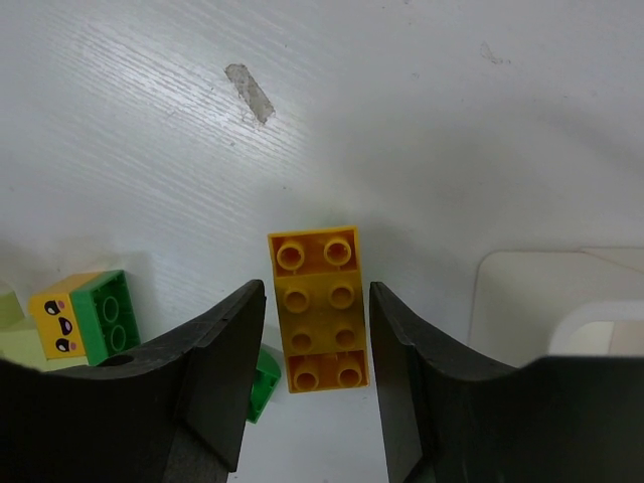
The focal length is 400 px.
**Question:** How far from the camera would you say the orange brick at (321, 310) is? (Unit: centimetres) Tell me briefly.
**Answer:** Its depth is about 13.6 cm.

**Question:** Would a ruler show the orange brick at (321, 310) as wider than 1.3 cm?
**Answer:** yep

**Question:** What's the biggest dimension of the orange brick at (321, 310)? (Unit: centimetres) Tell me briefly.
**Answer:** It's 5.8 cm long.

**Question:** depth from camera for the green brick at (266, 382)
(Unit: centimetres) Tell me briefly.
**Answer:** I'd say 20.1 cm.

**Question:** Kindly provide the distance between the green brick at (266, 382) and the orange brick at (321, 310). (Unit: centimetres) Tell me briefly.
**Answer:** Best guess: 8.8 cm.

